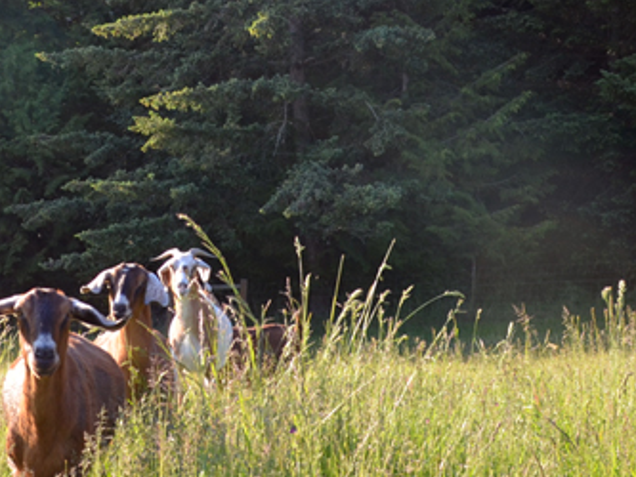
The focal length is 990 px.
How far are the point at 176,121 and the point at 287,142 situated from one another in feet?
7.45

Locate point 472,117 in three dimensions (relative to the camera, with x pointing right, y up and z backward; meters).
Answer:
(2.96, 2.37, -19.69)

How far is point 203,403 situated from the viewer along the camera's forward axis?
449 centimetres

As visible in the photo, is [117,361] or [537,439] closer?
[537,439]

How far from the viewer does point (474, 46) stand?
21288mm

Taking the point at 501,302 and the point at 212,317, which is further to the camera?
the point at 501,302

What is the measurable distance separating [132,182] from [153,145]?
0.83 m

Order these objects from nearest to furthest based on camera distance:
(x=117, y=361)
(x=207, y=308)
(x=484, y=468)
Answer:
(x=484, y=468), (x=117, y=361), (x=207, y=308)

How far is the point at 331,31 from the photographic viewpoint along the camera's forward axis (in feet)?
64.3

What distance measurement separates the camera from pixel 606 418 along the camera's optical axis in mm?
4679

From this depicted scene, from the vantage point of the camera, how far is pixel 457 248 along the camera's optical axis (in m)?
20.0

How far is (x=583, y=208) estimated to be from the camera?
2145 cm

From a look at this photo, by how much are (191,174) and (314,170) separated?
278 cm

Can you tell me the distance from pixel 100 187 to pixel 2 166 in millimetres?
3812

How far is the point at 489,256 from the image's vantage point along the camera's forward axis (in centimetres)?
1986

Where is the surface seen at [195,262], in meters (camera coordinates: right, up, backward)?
(-0.91, -0.18, -7.27)

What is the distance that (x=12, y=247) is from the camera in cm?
2052

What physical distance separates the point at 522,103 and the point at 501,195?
77.3 inches

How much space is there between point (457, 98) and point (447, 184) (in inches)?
69.3

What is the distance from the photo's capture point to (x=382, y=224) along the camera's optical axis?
16.8m

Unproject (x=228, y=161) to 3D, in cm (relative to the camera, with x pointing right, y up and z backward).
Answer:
(-166, 142, -1807)

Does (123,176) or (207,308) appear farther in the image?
(123,176)

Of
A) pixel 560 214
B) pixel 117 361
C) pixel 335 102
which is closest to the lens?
pixel 117 361
